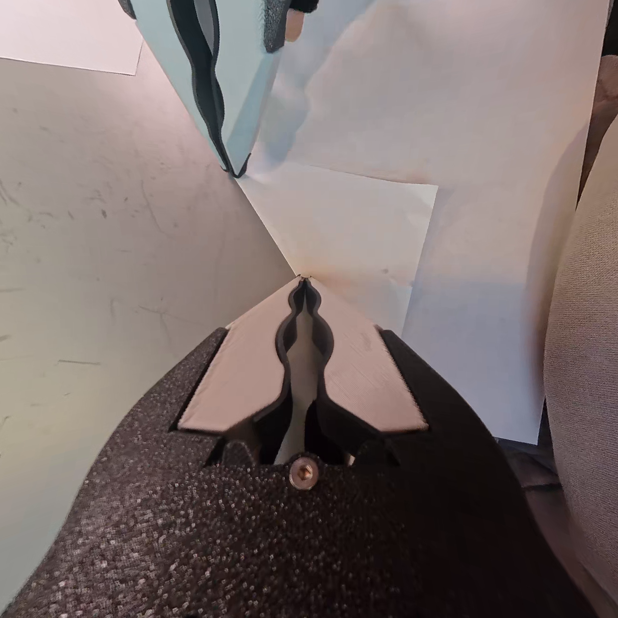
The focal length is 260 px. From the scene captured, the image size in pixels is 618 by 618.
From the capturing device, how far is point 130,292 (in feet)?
0.524

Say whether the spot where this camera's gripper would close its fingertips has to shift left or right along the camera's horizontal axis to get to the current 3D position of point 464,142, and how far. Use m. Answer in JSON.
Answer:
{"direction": "right", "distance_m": 0.093}

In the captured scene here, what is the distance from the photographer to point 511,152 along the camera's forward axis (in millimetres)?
152

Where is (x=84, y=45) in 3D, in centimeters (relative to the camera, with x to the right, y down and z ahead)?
(-14.8, -17.3, 17.1)

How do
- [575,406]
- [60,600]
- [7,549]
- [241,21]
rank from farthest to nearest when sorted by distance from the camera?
[7,549] → [575,406] → [241,21] → [60,600]

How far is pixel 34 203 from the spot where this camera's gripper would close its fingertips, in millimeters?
184

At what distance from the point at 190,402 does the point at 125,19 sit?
0.254 metres

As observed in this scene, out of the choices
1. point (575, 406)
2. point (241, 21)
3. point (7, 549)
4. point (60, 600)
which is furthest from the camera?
point (7, 549)

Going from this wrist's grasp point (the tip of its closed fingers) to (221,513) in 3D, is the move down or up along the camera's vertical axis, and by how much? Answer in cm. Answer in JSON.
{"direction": "down", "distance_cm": 5.1}

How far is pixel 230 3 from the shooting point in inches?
3.69

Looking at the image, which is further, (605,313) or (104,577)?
(605,313)

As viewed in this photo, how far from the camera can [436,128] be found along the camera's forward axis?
156 mm

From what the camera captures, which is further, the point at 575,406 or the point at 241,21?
the point at 575,406

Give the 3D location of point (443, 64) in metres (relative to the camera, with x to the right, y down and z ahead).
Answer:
(0.082, -0.149, 0.158)

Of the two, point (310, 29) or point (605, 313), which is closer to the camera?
point (605, 313)

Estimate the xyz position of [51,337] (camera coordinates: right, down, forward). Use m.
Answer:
(-0.159, 0.018, 0.160)

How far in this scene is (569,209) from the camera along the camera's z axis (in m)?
0.149

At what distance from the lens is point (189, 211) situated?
0.161m

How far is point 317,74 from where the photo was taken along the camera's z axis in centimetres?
16.2

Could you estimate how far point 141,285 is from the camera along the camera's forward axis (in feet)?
0.524

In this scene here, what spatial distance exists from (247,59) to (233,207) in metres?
0.070

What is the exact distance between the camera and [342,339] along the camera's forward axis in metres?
0.093

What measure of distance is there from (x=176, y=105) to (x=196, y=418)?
0.195m

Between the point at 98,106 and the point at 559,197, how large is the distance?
28.9cm

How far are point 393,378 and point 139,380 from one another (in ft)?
0.495

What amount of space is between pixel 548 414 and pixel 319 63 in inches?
9.39

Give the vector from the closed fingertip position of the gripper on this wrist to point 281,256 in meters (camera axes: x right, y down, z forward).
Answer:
(-0.017, -0.018, 0.004)
